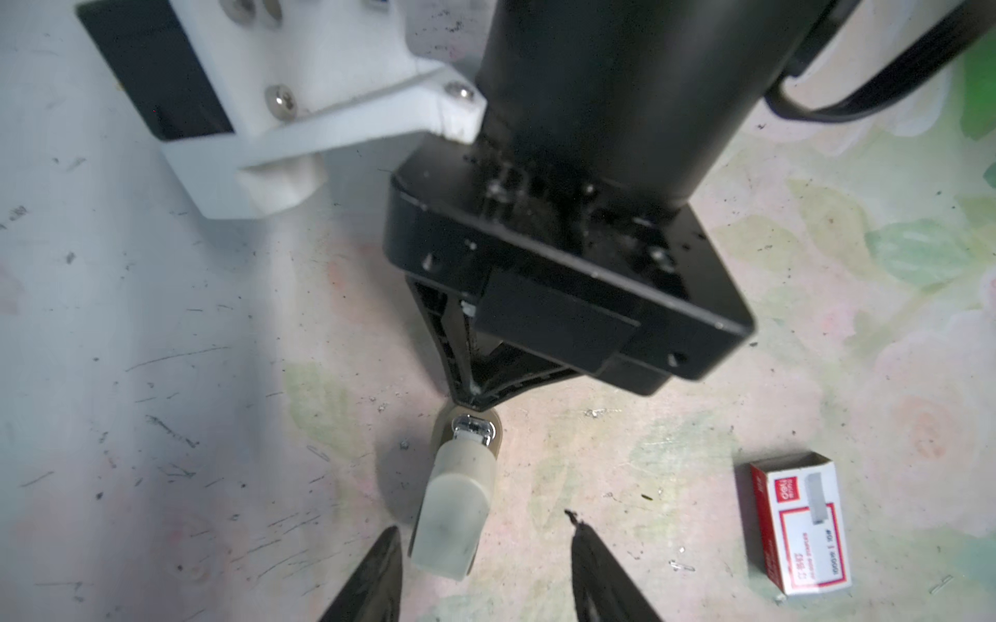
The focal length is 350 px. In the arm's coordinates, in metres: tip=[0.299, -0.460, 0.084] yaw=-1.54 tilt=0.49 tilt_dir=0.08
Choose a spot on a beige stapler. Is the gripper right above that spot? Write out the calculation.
Beige stapler: pixel (453, 512)
Going straight down, the gripper lands at: (483, 499)
Offset right in the picture ≈ -0.010 m
Offset up in the picture ≈ -0.004 m
Picture right, in the arm's axes = (cos(yaw), sin(yaw)) = (cos(-1.54), sin(-1.54)) = (0.031, -1.000)
Picture up, in the arm's axes = (-sin(yaw), cos(yaw)) = (1.000, 0.031)
Move = offset right · picture right + offset up · picture up = -0.010 · (0.031, -1.000) + (-0.004) · (1.000, 0.031) = (-0.004, 0.010) m
Goal = tip + move = (0.299, -0.460) + (-0.004, 0.010) = (0.295, -0.450) m
Distance to move = √((-0.004)² + 0.010²) = 0.011 m
Lined up (within 0.02 m)? 0.011 < 0.02, so yes
